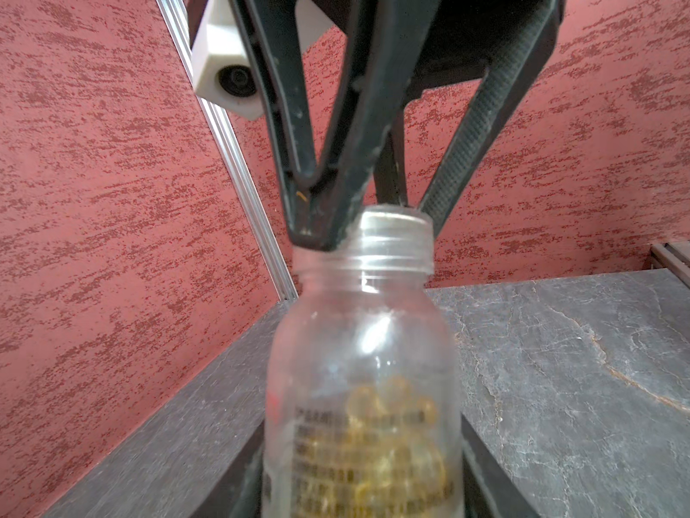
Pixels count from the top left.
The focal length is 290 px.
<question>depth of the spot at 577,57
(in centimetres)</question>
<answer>approximately 38 cm</answer>
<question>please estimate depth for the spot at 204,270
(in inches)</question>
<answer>approximately 24 in</answer>
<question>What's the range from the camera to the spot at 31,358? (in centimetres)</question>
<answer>approximately 39 cm</answer>
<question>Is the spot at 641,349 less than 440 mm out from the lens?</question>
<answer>yes</answer>
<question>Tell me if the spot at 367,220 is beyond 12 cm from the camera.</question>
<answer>no</answer>
